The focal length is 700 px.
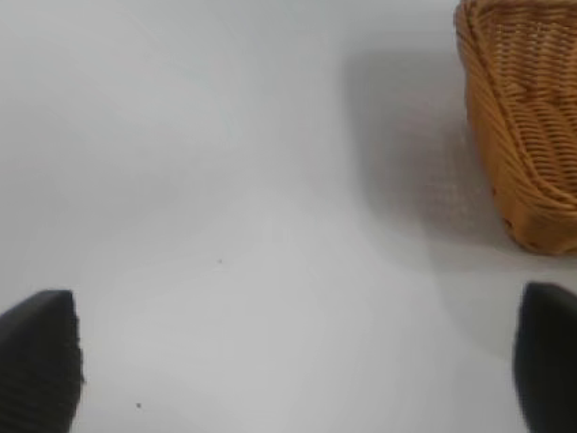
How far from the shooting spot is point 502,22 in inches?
19.06

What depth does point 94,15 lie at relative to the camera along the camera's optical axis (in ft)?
1.817

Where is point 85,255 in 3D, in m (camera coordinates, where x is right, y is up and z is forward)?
(-0.122, -0.023, 0.426)

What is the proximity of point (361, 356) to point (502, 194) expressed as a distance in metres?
0.139

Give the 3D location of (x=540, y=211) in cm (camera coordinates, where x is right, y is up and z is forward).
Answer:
(14.0, 0.3, 38.9)

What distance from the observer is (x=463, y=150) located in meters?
0.502

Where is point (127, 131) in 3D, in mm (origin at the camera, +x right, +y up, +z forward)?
(-111, 59, 486)

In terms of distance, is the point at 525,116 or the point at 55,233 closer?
the point at 55,233

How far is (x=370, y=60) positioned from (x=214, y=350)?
0.273 m

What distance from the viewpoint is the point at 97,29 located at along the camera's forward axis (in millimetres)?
545

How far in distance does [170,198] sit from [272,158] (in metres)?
0.076

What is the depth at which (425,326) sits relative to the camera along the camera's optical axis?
41.6cm

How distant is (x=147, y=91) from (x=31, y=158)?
0.095 m

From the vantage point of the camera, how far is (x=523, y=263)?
17.61 inches

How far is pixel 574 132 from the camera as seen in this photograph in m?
0.505

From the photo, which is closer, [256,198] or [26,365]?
[26,365]

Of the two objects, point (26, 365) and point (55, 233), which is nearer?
point (26, 365)

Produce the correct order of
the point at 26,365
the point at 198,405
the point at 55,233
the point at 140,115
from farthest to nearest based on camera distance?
the point at 140,115 > the point at 55,233 > the point at 198,405 > the point at 26,365

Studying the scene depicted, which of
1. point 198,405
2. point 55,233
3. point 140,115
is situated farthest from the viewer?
point 140,115

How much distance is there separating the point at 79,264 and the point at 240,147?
13.4 centimetres

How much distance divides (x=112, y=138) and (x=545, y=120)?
0.311 m

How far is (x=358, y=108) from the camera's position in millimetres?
519

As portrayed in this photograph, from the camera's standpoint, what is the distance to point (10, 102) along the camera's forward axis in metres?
0.493
